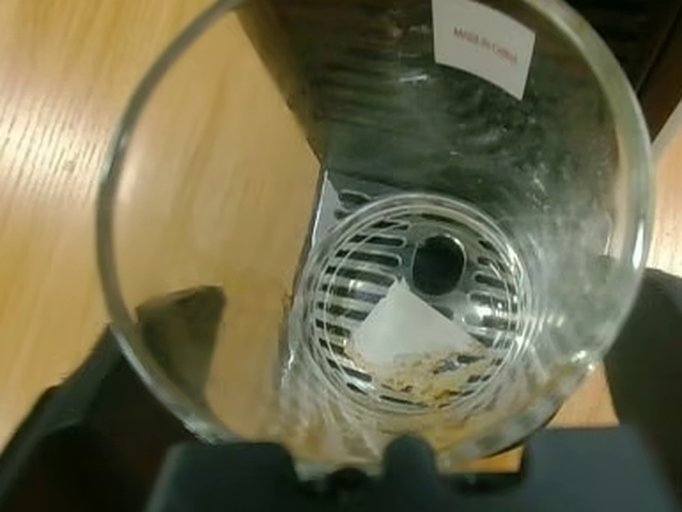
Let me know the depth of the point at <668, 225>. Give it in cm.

16.3 centimetres.

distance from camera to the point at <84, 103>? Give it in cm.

23.0 centimetres.

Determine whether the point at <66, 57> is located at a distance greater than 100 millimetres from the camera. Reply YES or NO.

YES.

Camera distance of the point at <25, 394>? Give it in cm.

19.5 centimetres.

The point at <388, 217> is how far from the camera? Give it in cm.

15.3 centimetres.

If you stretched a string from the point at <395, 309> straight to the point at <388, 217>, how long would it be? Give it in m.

0.026 metres.

